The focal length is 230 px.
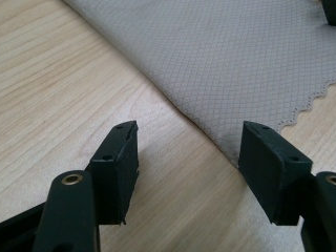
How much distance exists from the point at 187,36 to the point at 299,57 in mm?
70

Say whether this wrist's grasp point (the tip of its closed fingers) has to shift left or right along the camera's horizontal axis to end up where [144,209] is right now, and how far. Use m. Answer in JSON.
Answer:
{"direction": "left", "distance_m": 0.020}

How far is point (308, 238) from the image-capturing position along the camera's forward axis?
2.45 inches

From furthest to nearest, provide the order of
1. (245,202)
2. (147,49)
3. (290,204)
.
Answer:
1. (147,49)
2. (245,202)
3. (290,204)

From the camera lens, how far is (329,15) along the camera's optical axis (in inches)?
5.80

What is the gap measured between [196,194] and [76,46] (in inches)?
4.46

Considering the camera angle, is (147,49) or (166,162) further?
(147,49)

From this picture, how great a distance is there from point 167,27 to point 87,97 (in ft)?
0.229

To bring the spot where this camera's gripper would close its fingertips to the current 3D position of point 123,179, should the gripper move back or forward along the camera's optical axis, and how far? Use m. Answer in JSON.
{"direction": "back", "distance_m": 0.041}

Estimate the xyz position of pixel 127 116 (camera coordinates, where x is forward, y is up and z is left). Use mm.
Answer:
(120, 5, 21)

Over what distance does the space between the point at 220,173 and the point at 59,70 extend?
10.7 centimetres

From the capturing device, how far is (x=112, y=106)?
0.403ft

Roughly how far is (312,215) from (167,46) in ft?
0.378

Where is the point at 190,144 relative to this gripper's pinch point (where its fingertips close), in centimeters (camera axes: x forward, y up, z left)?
(0.0, -0.2, -0.2)

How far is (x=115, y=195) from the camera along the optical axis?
0.068 meters

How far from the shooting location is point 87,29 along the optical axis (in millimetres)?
148

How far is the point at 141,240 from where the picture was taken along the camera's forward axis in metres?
0.095

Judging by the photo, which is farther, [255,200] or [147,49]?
[147,49]

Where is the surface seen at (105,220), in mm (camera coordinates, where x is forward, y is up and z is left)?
(69, -28, 19)

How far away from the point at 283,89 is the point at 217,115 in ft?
0.144

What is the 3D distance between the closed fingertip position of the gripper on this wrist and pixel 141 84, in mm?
42

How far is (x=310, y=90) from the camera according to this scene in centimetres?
12.8

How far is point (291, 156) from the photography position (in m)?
0.067

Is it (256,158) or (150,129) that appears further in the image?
(150,129)

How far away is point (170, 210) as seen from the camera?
0.328 ft

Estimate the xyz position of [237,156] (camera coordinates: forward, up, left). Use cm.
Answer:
(10.8, -1.4, -3.3)

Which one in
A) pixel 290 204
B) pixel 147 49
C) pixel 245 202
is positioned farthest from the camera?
pixel 147 49
